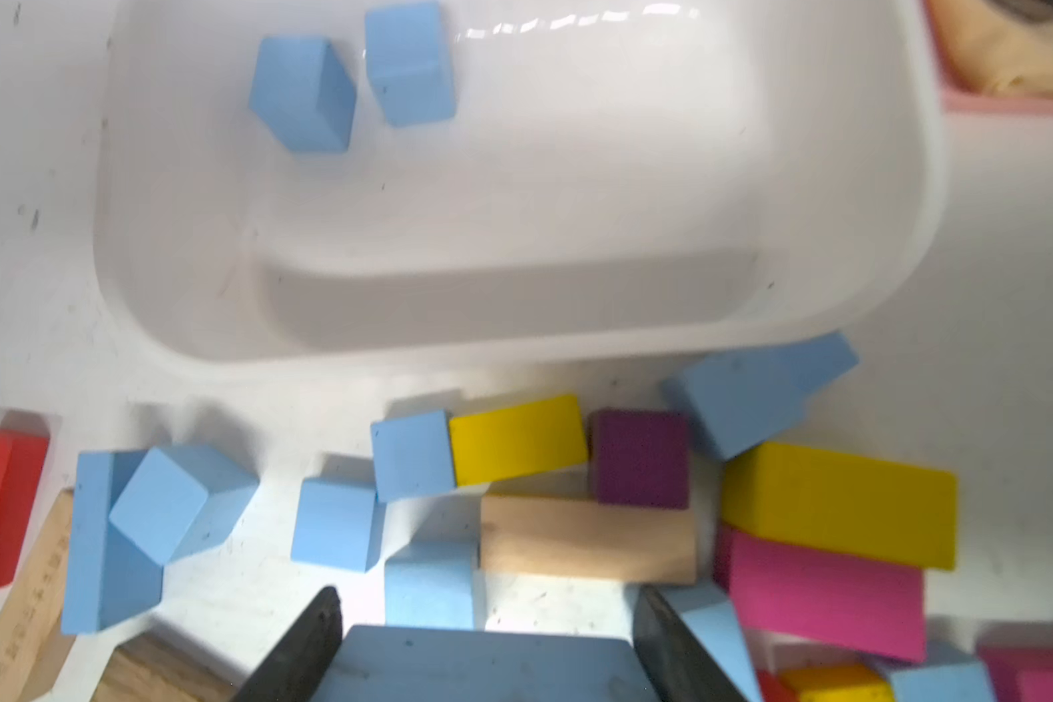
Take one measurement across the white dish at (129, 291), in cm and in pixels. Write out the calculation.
Real size ≈ 24.4 cm
Edge pixels: (98, 167), (944, 167)
Size in pixels = 944 - 98 = 846 px
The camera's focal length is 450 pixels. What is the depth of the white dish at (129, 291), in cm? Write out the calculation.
Depth = focal length × real size / size in pixels = 450 × 24.4 / 846 = 13.0 cm
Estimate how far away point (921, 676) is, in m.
0.142
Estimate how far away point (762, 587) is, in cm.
14.9
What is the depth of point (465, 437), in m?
0.171
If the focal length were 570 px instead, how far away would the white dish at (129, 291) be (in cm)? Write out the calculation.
Depth = focal length × real size / size in pixels = 570 × 24.4 / 846 = 16.4 cm
